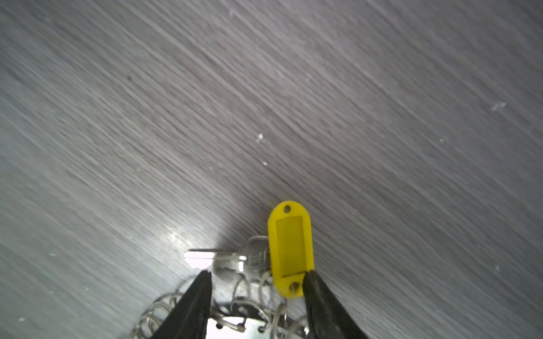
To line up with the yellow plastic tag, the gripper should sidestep right.
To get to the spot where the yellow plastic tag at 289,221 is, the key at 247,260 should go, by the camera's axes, 2.1 cm right, 2.1 cm up and 0.7 cm back.
